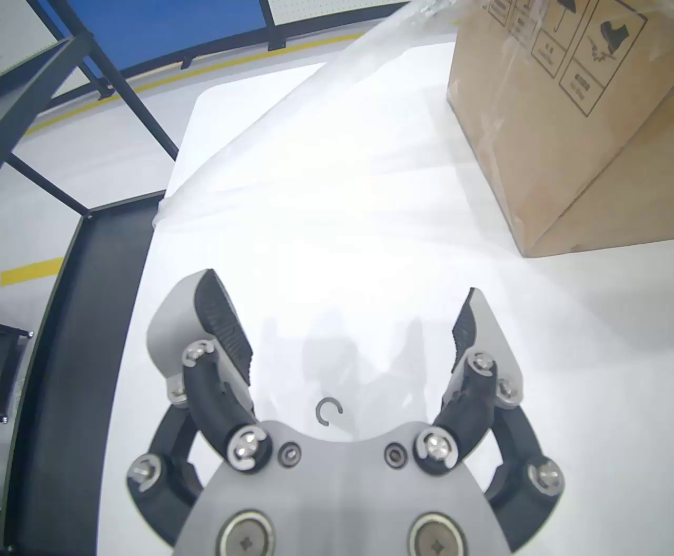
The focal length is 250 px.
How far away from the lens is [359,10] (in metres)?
1.63

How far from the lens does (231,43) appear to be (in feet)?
5.74

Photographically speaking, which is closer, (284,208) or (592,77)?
(592,77)

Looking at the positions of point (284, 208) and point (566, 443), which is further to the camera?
point (284, 208)

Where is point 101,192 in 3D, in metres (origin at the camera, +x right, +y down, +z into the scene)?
(-1.265, -0.446, 1.236)

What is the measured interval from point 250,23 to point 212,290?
8.039 ft

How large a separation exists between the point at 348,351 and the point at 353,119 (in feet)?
0.90

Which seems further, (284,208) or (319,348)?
(284,208)

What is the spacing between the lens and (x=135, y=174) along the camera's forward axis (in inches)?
50.08

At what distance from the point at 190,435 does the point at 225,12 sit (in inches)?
99.21

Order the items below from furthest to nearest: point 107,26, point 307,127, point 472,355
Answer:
point 107,26 → point 307,127 → point 472,355

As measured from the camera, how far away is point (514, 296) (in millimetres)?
190

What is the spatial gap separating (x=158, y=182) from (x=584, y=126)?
5.152ft

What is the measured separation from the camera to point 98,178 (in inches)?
51.20

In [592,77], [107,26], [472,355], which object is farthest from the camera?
[107,26]

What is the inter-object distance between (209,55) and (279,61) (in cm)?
67.7

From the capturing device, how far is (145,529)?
147 mm

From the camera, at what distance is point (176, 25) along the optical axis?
1.60m

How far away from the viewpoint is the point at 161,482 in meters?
0.06

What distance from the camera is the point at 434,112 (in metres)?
0.29

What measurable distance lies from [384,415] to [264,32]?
2.50 m

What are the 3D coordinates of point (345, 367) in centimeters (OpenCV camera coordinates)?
(0.1, 6.6, 18.4)

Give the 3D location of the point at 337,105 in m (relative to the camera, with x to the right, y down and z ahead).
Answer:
(-0.010, -0.224, 0.320)
